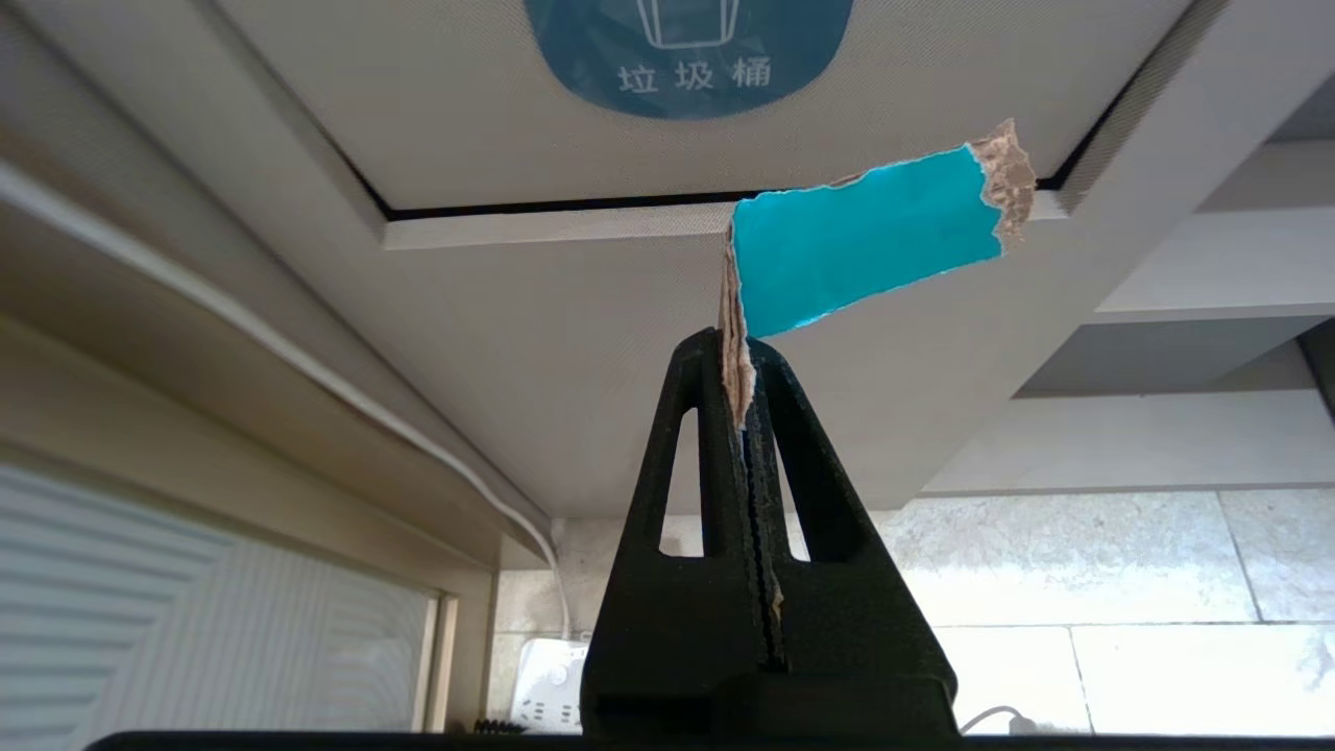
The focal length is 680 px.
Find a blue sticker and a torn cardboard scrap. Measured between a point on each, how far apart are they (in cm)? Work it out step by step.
Blue sticker: at (660, 58), depth ≈ 21.8 cm
Torn cardboard scrap: at (831, 243), depth ≈ 11.6 cm
Offset in the image plane ≈ 8.7 cm
Depth offset = 21.8 − 11.6 = 10.2 cm
Total distance = √(offset in the image plane² + depth offset²) = √(8.7² + 10.2²) = 13.4 cm
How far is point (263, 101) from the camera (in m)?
0.221
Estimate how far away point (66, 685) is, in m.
0.301
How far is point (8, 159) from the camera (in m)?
0.198
